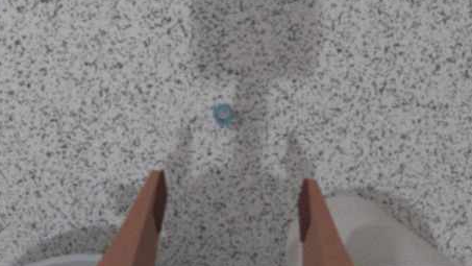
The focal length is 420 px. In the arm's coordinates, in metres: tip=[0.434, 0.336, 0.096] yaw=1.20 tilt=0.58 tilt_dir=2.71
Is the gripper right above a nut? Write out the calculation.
Nut: pixel (226, 120)
Where the gripper would land: (230, 129)
Error right in the image ~ -0.002 m
Error up in the image ~ 0.006 m
Image right, in the arm's axes = (cos(yaw), sin(yaw)) = (cos(1.20), sin(1.20)) = (0.362, 0.932)
Image up, in the arm's axes = (-sin(yaw), cos(yaw)) = (-0.932, 0.362)
Move = error right * image right + error up * image up = -0.002 * (0.362, 0.932) + 0.006 * (-0.932, 0.362) = (-0.006, 0.000) m
Target = tip + move = (0.434, 0.336) + (-0.006, 0.000) = (0.428, 0.336) m
Distance to move = sqrt((-0.006)**2 + 0.000**2) = 0.006 m
Lined up (within 0.02 m)? 0.006 < 0.02, so yes
